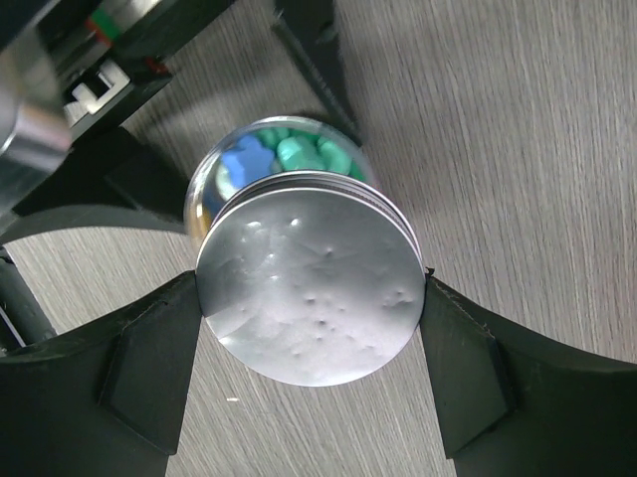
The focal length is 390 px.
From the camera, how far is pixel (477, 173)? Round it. 21 cm
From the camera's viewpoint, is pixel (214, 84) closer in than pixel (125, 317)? no
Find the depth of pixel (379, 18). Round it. 19 cm
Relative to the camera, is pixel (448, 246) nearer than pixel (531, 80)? no
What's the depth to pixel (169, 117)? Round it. 21 cm
